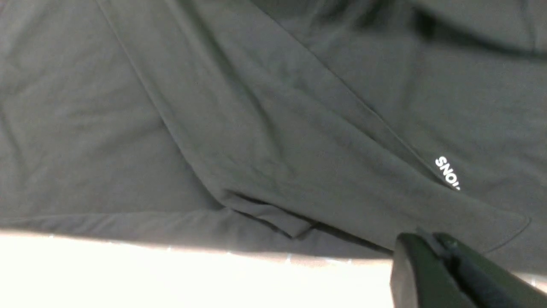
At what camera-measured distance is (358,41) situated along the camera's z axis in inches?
14.62

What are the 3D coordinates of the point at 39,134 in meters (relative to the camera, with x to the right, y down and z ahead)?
(-0.215, -0.024, 0.346)

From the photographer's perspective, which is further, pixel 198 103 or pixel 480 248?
pixel 198 103

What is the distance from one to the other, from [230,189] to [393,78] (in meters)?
0.18

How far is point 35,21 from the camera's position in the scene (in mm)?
380

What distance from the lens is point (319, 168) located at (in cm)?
33.6

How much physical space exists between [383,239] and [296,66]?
0.17 m

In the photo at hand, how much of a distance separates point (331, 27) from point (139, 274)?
28.0cm

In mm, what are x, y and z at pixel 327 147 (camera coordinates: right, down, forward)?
(41, -12, 341)

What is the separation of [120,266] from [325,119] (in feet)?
0.69

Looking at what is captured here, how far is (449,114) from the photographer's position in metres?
0.35

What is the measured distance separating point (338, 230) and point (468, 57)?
20.5cm

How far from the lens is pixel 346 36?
37.3 centimetres

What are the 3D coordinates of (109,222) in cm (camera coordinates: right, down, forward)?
(-14.3, 5.1, 32.4)

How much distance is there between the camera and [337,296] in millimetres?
306

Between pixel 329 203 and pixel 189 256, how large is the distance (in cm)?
12.3

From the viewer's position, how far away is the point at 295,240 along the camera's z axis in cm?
31.8

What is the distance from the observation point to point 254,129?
34.6 cm

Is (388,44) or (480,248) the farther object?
(388,44)

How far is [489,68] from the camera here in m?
0.36
